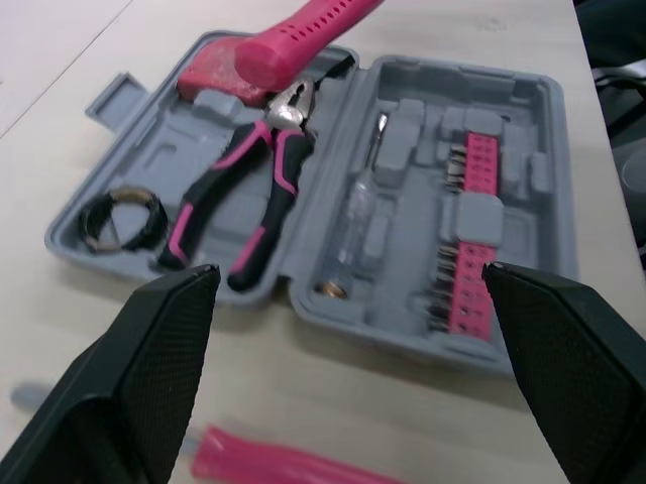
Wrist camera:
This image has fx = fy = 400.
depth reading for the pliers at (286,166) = 21.3 cm.
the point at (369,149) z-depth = 22.4 cm.
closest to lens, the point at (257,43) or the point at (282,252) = The point at (257,43).
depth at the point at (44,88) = 29.2 cm.
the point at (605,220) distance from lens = 20.3 cm.
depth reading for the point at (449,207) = 19.8 cm.
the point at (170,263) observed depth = 18.3 cm.
